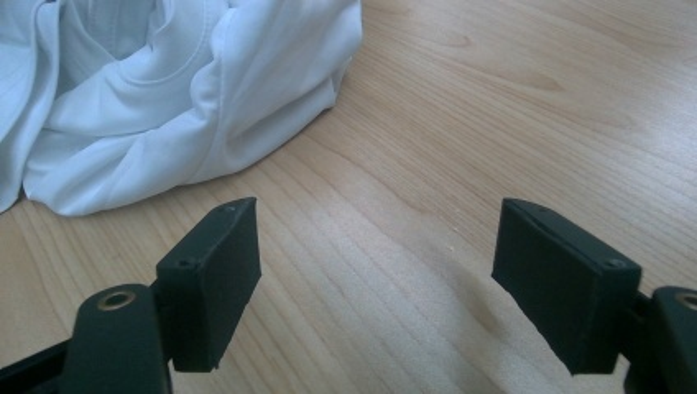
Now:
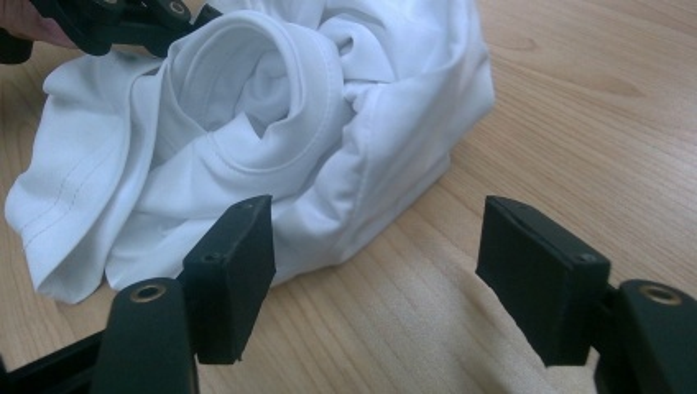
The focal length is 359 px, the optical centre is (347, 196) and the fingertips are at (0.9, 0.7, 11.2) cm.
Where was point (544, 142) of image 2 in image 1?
[473, 133]
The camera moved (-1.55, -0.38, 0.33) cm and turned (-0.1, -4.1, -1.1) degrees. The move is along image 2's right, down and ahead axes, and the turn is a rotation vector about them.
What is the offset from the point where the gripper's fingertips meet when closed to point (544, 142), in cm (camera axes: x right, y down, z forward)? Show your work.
Same point in image 1: (473, 133)
Lens distortion: small
With the camera's turn undone = (473, 133) rotated by (0.1, 4.1, 1.1) degrees = (504, 133)
Parallax in x = 504 - 544 = -40 px
Pixels from centre = 504 - 347 = 157 px
Depth = (focal length × move right - pixels from centre × move ahead) / parallax = (359 × (-1.55) - 157 × 0.33) / (-40) = (-556.45 - 51.81) / (-40) = -608.26 / (-40) = 15.2 cm
Right of the camera = (x - centre x) × depth / focal length = (544 - 347) × 15.2 / 359 = 8.3 cm
Down from the camera = (y - centre y) × depth / focal length = (142 - 196) × 15.2 / 359 = -2.3 cm
Offset = (right, down, depth) - fingertips = (8.3, -2.3, 15.2) - (0.9, 0.7, 11.2) = (7.4, -3.0, 4.0) cm
Would closing now pinch that exact spot? no
